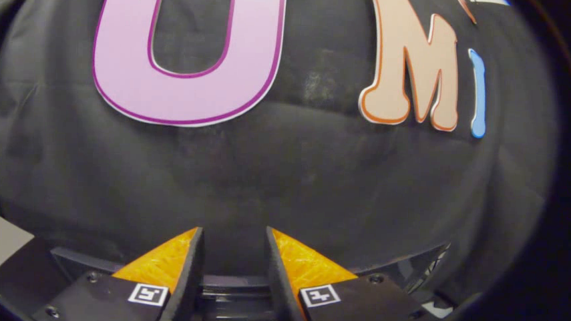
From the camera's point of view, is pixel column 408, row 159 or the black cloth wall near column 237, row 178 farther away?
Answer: In this photo, of the black cloth wall near column 237, row 178 and pixel column 408, row 159, the more distant one is pixel column 408, row 159.
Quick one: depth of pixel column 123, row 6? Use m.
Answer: The estimated depth of pixel column 123, row 6 from the camera is 0.154 m.
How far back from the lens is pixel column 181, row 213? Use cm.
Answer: Pixel column 181, row 213 appears at a camera distance of 29.1 cm.
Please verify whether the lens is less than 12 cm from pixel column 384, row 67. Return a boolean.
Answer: False
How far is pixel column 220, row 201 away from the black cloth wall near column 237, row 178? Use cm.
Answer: The estimated distance from the black cloth wall near column 237, row 178 to pixel column 220, row 201 is 4.8 cm.
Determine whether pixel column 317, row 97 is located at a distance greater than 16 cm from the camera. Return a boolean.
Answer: True
